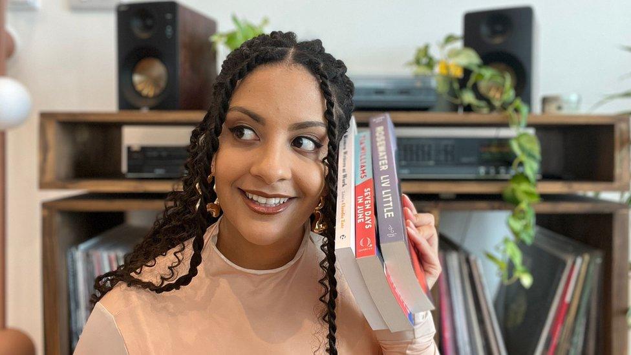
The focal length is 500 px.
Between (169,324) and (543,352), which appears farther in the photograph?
(543,352)

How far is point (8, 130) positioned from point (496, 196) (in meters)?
1.50

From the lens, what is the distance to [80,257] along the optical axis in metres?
1.29

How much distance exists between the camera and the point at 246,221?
25.3 inches

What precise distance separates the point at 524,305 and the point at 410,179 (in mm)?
508

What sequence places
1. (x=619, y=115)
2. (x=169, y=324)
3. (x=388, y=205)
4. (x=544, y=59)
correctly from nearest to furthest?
(x=388, y=205)
(x=169, y=324)
(x=619, y=115)
(x=544, y=59)

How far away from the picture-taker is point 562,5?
155cm

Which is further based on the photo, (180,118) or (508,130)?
(508,130)

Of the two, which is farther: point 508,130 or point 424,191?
point 508,130

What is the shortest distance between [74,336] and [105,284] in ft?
2.16

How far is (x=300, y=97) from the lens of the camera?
2.09 ft

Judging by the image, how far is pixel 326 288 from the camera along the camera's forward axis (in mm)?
696

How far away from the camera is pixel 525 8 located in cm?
128

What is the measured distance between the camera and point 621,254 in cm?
122

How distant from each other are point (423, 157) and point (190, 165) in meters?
0.71

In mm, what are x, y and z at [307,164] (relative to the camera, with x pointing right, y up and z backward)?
(-11, 17, -649)

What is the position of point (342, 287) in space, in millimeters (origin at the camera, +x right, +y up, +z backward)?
(39, -159, -721)

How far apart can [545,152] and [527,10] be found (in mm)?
510

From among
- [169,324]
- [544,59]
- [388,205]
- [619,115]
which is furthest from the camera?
[544,59]

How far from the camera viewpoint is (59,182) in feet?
4.06

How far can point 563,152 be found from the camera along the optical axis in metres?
1.57

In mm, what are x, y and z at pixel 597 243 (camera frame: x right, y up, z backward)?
(726, -170, -1285)

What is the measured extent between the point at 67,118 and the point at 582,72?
58.7 inches
